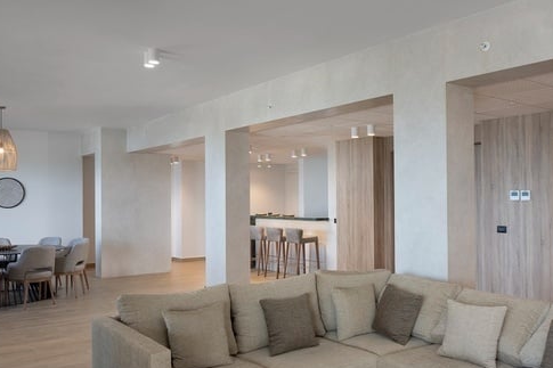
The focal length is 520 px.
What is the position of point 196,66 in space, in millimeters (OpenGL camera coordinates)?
(-819, 1214, -5443)

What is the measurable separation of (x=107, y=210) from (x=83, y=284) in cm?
167

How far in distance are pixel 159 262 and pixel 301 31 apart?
24.1ft

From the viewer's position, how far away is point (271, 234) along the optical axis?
9.88 m

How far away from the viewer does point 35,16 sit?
13.4 ft

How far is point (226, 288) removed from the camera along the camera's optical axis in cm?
372

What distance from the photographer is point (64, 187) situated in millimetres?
10861

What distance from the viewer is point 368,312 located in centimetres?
389

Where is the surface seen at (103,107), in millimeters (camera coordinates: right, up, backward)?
(-2564, 1133, -7902)

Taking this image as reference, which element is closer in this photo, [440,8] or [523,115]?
[440,8]

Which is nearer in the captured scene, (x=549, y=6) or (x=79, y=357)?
(x=549, y=6)

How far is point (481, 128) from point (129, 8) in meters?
5.23

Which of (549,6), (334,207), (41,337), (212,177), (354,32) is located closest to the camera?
(549,6)

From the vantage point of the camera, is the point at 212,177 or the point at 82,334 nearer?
the point at 82,334

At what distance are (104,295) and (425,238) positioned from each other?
18.8 feet

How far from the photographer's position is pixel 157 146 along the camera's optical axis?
8.93 m

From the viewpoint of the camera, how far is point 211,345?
3258 millimetres

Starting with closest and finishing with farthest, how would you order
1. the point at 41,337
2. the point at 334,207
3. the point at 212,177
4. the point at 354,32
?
the point at 354,32 < the point at 41,337 < the point at 212,177 < the point at 334,207

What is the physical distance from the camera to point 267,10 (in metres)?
3.88

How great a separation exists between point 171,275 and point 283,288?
6.80m

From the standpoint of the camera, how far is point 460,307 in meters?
3.33

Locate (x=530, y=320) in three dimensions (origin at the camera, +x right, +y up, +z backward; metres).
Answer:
(1.59, -0.85, -3.12)

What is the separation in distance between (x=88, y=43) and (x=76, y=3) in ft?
3.22
